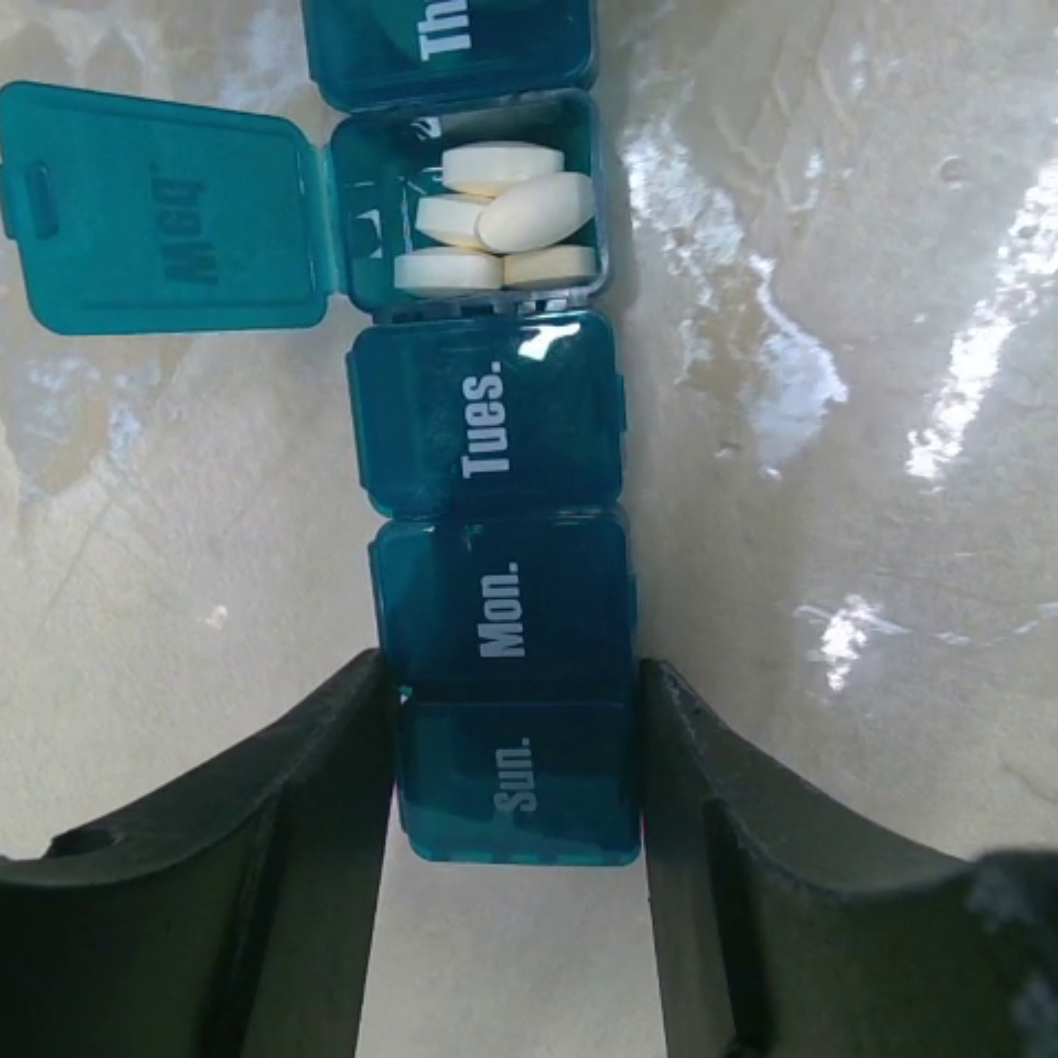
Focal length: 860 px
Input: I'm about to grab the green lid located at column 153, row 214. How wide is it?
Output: 2.7 cm
